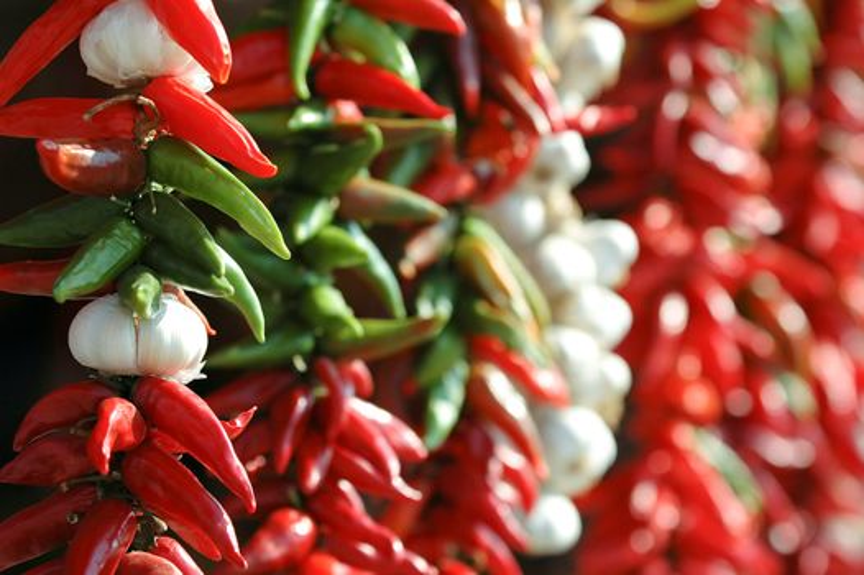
Prompt: How far into the scene is the red chili pepper @ x=373, y=87, counting from the camera?
1: 0.993 metres 2: 1.476 metres
Response: 1

Prompt: What is the distance between the camera and the curved red chili @ x=194, y=431?
1: 0.844 metres 2: 0.289 metres 3: 0.494 metres
Response: 1

Prompt: Does the garlic bulb @ x=138, y=339 sit beyond the 1 metre mark from the camera?
1: Yes 2: No
Response: 2

